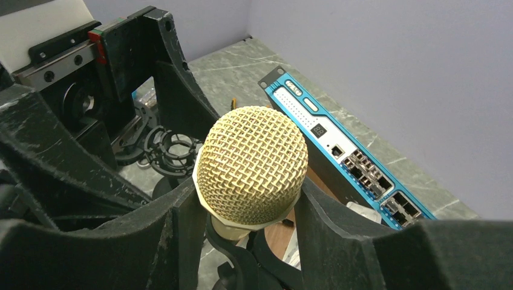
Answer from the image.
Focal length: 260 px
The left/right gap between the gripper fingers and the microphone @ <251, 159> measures 2 mm right.
